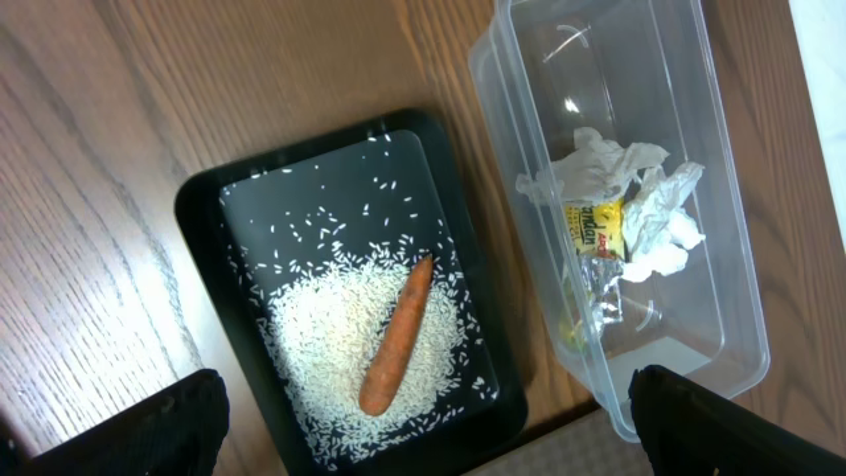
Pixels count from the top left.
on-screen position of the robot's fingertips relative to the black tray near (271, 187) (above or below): below
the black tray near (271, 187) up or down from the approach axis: down
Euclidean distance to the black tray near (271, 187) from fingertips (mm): 263
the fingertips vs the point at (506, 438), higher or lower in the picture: higher
